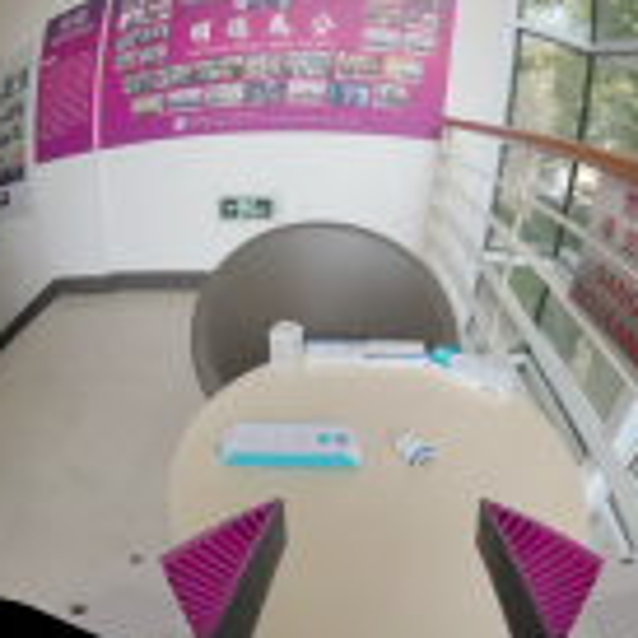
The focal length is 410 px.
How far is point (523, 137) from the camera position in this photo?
985 mm

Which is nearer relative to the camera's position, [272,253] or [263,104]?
[272,253]

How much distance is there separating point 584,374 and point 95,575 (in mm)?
2713

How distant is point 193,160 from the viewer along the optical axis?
91.43 inches

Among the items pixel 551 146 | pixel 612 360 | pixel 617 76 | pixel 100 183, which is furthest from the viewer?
pixel 100 183

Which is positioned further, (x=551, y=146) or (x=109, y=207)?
(x=109, y=207)

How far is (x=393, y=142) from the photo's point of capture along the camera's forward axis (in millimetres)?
2192

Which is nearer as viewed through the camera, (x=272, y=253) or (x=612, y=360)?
(x=612, y=360)

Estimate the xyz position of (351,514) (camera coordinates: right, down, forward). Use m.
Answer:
(0.034, 0.240, 0.461)

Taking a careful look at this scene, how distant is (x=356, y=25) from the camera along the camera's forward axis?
72.76 inches

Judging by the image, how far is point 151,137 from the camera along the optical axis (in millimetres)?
2238

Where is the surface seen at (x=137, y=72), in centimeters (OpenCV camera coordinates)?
(-121.7, -155.6, 200.0)

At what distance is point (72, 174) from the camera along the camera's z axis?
2336 millimetres

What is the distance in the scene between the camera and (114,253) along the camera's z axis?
8.715ft

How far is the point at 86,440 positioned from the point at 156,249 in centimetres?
146.9

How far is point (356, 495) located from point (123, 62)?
2.745 m

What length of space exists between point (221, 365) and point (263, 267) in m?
0.350

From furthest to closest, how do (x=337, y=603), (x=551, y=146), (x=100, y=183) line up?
(x=100, y=183) > (x=551, y=146) > (x=337, y=603)

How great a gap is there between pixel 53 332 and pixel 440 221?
8.546ft

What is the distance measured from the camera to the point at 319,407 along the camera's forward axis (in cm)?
63.3

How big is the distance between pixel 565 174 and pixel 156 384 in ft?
8.931

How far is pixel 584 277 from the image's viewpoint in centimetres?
72.1

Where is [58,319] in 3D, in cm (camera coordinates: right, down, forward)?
(-187.9, -4.5, 244.8)
